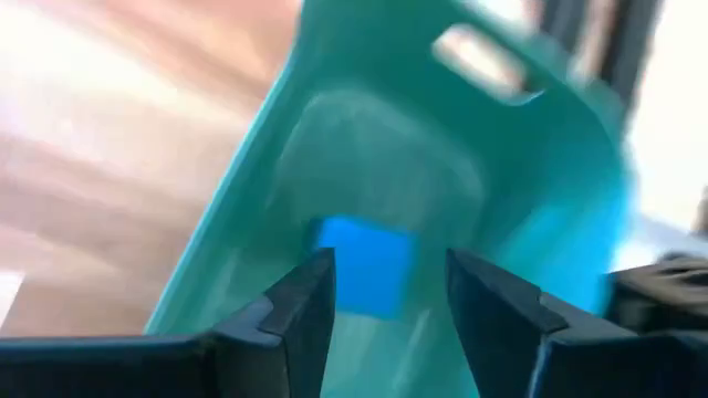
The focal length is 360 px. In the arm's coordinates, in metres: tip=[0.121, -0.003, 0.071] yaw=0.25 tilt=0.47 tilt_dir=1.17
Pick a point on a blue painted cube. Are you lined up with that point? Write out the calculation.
Blue painted cube: pixel (363, 265)
Where the gripper would land: (351, 243)
Error right in the picture ≈ 0.006 m
Error up in the picture ≈ -0.011 m
Picture right, in the arm's axes = (cos(yaw), sin(yaw)) = (cos(0.25), sin(0.25)) = (0.969, 0.247)
Picture up, in the arm's axes = (-sin(yaw), cos(yaw)) = (-0.247, 0.969)
Move = error right × picture right + error up × picture up = 0.006 × (0.969, 0.247) + (-0.011) × (-0.247, 0.969) = (0.009, -0.009) m
New position = tip + move = (0.121, -0.003) + (0.009, -0.009) = (0.130, -0.012) m
Length of the move = √(0.009² + (-0.009)²) = 0.013 m
Lined up (within 0.02 m)? 0.013 < 0.02, so yes
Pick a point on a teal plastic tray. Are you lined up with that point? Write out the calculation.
Teal plastic tray: pixel (553, 239)
Where the gripper would land: (351, 243)
Error right in the picture ≈ 0.099 m
Error up in the picture ≈ 0.000 m
Picture right, in the arm's axes = (cos(yaw), sin(yaw)) = (cos(0.25), sin(0.25)) = (0.969, 0.247)
Picture up, in the arm's axes = (-sin(yaw), cos(yaw)) = (-0.247, 0.969)
Move = error right × picture right + error up × picture up = 0.099 × (0.969, 0.247) + 0.000 × (-0.247, 0.969) = (0.096, 0.024) m
New position = tip + move = (0.121, -0.003) + (0.096, 0.024) = (0.217, 0.021) m
Length of the move = √(0.096² + 0.024²) = 0.099 m
Lined up (within 0.02 m)? 0.099 ≥ 0.02, so no
